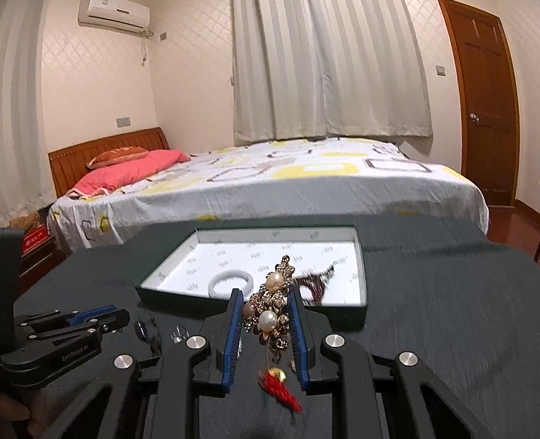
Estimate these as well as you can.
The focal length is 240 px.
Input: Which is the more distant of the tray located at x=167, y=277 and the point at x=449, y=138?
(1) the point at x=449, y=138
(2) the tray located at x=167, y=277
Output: 1
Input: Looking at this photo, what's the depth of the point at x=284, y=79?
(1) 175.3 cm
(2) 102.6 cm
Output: 1
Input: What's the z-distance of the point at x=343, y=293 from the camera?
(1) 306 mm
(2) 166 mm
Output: 1
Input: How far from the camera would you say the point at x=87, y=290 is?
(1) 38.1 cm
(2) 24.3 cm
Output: 1
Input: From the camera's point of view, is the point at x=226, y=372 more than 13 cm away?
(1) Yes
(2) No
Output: 2
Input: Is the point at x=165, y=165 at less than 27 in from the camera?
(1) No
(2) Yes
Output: 1
